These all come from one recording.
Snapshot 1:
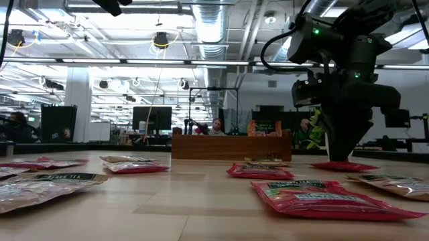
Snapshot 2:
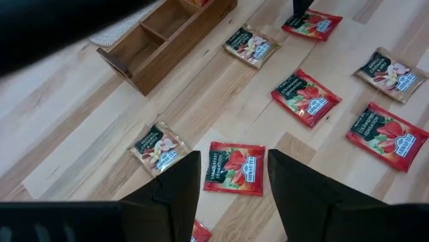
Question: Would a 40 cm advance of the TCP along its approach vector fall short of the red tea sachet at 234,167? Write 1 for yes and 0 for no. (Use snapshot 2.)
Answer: 0

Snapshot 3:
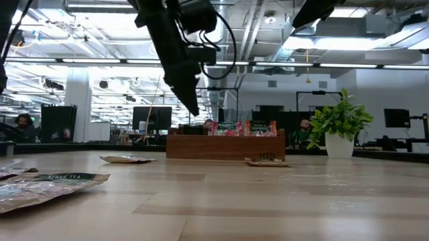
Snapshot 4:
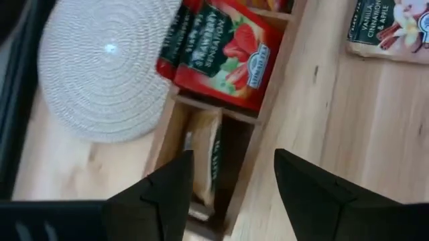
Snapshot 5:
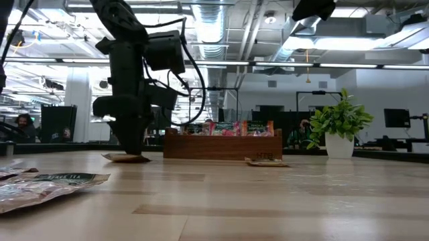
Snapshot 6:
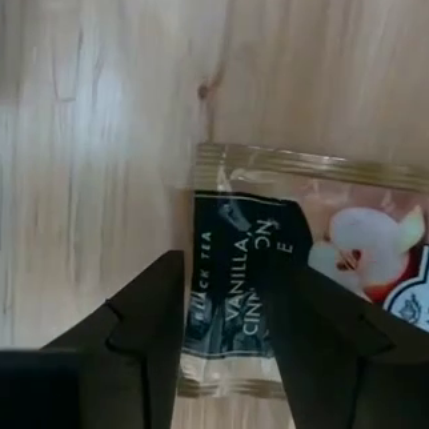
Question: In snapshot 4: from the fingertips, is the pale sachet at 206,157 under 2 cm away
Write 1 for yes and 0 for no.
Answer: 0

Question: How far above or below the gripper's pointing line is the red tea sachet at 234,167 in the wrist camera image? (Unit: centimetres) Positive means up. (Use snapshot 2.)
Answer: -9.8

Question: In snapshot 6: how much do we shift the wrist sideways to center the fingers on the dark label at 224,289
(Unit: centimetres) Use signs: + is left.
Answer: 0.2

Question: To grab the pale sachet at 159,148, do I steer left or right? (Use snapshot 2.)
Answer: left

